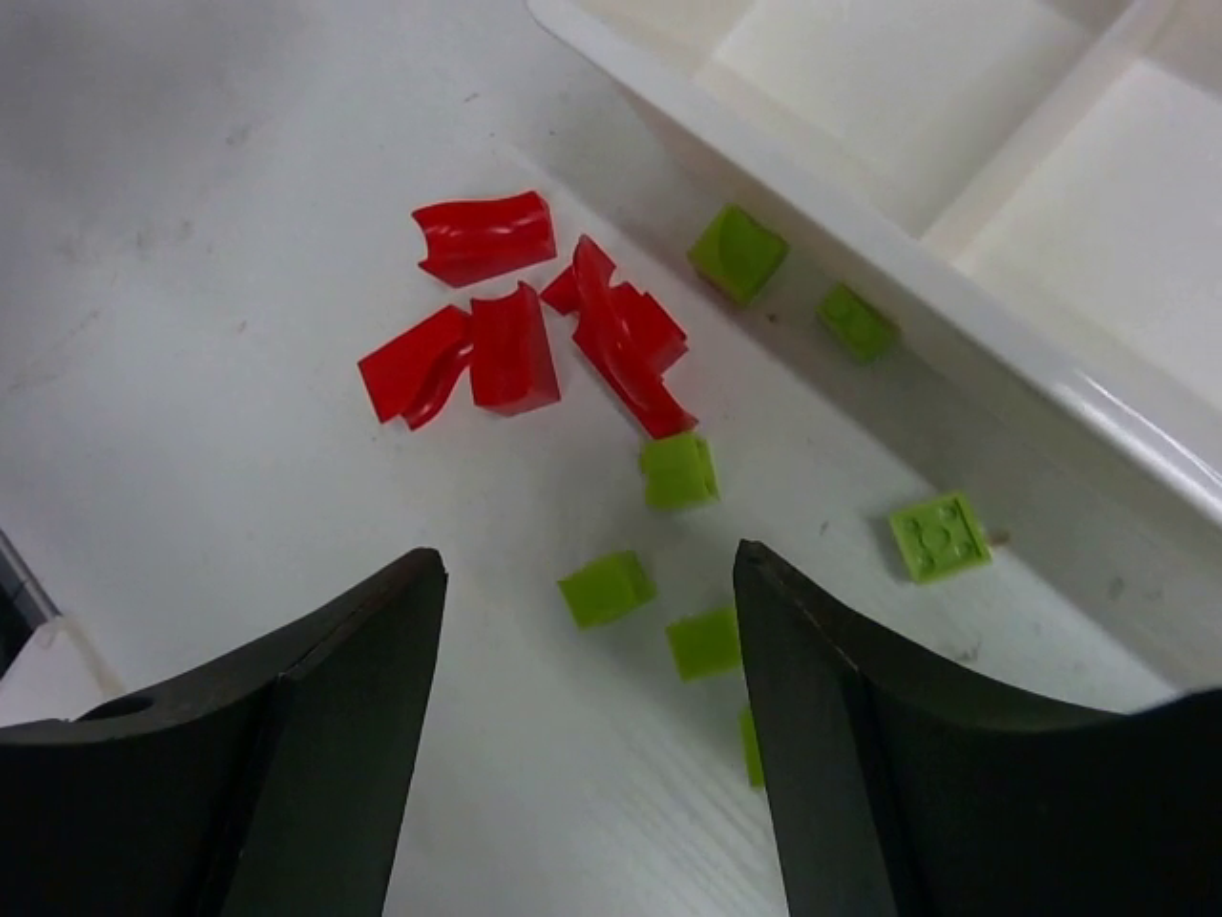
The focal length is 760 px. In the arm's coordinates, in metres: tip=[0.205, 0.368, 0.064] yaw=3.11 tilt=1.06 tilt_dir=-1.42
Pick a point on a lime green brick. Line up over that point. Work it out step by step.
Lime green brick: pixel (613, 583)
Where the gripper would land: (628, 564)
Gap right in the image ~ -0.003 m
Gap up in the image ~ -0.004 m
Image right, in the arm's axes = (cos(yaw), sin(yaw)) = (cos(3.11), sin(3.11)) = (-1.000, 0.032)
Image up, in the arm's axes = (-sin(yaw), cos(yaw)) = (-0.032, -1.000)
Move = gap right * image right + gap up * image up = -0.003 * (-1.000, 0.032) + (-0.004) * (-0.032, -1.000) = (0.003, 0.004) m
Target = tip + move = (0.205, 0.368) + (0.003, 0.004) = (0.208, 0.372) m
Distance to move = sqrt(0.003**2 + 0.004**2) = 0.005 m
Lined up to begin with (within 0.02 m)? 0.005 < 0.02, so yes
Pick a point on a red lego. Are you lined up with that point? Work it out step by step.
Red lego: pixel (510, 358)
Where the gripper would land: (628, 564)
Gap right in the image ~ -0.030 m
Gap up in the image ~ 0.051 m
Image right, in the arm's axes = (cos(yaw), sin(yaw)) = (cos(3.11), sin(3.11)) = (-1.000, 0.032)
Image up, in the arm's axes = (-sin(yaw), cos(yaw)) = (-0.032, -1.000)
Move = gap right * image right + gap up * image up = -0.030 * (-1.000, 0.032) + 0.051 * (-0.032, -1.000) = (0.028, -0.052) m
Target = tip + move = (0.205, 0.368) + (0.028, -0.052) = (0.233, 0.316) m
Distance to move = sqrt(0.028**2 + (-0.052)**2) = 0.059 m
Lined up (within 0.02 m)? 0.059 >= 0.02, so no
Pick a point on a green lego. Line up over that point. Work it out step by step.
Green lego: pixel (940, 535)
Where the gripper would land: (628, 564)
Gap right in the image ~ 0.067 m
Gap up in the image ~ 0.004 m
Image right, in the arm's axes = (cos(yaw), sin(yaw)) = (cos(3.11), sin(3.11)) = (-1.000, 0.032)
Image up, in the arm's axes = (-sin(yaw), cos(yaw)) = (-0.032, -1.000)
Move = gap right * image right + gap up * image up = 0.067 * (-1.000, 0.032) + 0.004 * (-0.032, -1.000) = (-0.067, -0.002) m
Target = tip + move = (0.205, 0.368) + (-0.067, -0.002) = (0.138, 0.366) m
Distance to move = sqrt((-0.067)**2 + (-0.002)**2) = 0.067 m
Lined up to begin with (within 0.02 m)? 0.067 >= 0.02, so no
